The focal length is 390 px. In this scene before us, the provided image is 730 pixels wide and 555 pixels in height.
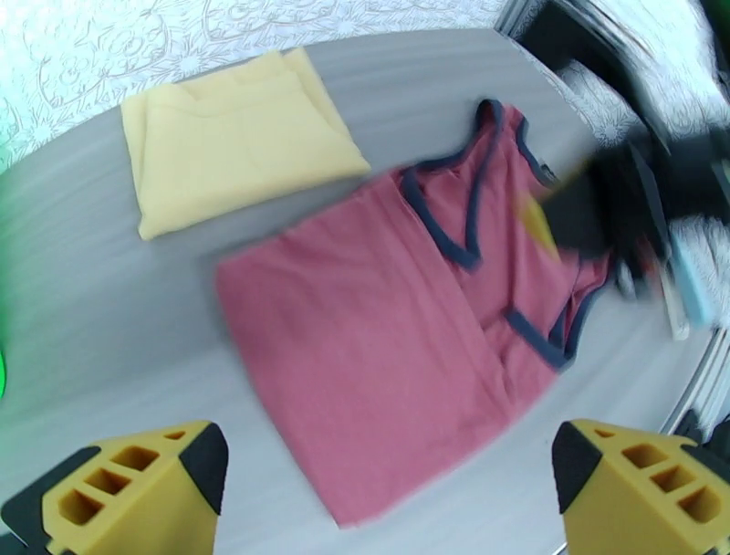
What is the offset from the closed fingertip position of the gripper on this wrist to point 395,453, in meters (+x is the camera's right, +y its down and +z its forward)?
(0.013, 0.102, 0.201)

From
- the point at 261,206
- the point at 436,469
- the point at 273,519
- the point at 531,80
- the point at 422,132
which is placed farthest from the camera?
the point at 531,80

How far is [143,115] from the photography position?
1.134 feet

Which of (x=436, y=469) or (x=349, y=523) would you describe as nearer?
(x=349, y=523)

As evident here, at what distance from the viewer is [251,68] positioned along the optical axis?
433 mm

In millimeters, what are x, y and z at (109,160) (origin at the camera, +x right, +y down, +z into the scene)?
(-314, -130, 348)

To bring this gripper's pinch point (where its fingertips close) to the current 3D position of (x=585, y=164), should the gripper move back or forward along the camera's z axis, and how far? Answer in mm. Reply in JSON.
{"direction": "forward", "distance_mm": 74}

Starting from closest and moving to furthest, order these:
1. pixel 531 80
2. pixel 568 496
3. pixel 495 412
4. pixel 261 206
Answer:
pixel 568 496
pixel 495 412
pixel 261 206
pixel 531 80

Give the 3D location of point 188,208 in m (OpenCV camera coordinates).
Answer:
(-0.170, -0.056, 0.310)

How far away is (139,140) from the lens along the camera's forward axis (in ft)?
1.08

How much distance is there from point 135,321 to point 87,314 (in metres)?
0.06

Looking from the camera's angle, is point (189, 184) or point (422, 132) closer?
point (189, 184)

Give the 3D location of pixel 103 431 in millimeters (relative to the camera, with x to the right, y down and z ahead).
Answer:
(-237, 138, 239)

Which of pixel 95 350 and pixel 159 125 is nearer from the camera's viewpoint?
pixel 95 350

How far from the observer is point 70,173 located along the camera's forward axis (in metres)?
0.33

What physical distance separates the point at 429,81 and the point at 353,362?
420 millimetres

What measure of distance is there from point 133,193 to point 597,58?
419 millimetres

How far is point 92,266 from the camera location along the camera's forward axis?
0.30m

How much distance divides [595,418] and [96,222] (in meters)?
0.58

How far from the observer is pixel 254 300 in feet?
1.04

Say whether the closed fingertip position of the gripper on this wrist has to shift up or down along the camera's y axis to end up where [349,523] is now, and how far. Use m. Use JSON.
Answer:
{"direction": "down", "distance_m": 0.154}

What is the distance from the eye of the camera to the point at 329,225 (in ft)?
1.15

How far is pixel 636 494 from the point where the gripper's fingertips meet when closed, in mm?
63

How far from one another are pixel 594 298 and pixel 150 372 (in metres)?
0.48

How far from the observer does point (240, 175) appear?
0.34 m

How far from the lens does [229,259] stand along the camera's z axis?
12.64 inches

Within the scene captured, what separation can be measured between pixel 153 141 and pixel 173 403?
0.25 metres
